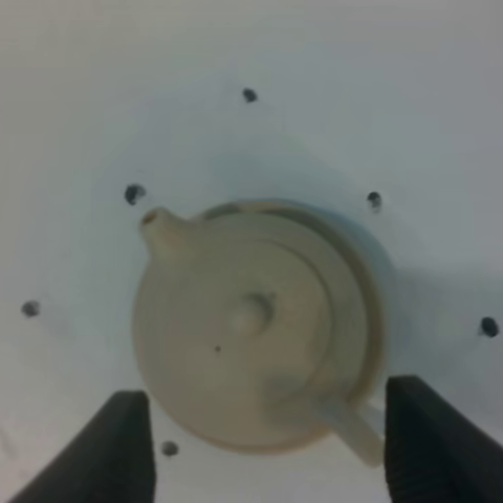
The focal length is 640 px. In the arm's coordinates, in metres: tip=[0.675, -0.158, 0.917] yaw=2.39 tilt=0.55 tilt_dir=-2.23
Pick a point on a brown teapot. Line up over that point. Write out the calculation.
Brown teapot: pixel (248, 326)
Going straight down, the gripper lands at: (253, 384)
Offset right in the image ≈ -0.001 m
Offset up in the image ≈ 0.019 m
Image right, in the arm's axes = (cos(yaw), sin(yaw)) = (cos(2.39), sin(2.39)) = (-0.731, 0.683)
Image up, in the arm's axes = (-sin(yaw), cos(yaw)) = (-0.683, -0.731)
Move = offset right × image right + offset up × image up = -0.001 × (-0.731, 0.683) + 0.019 × (-0.683, -0.731) = (-0.012, -0.015) m
Goal = tip + move = (0.675, -0.158) + (-0.012, -0.015) = (0.663, -0.173) m
Distance to move = √((-0.012)² + (-0.015)²) = 0.019 m
Lined up already (within 0.02 m)? 0.019 < 0.02, so yes
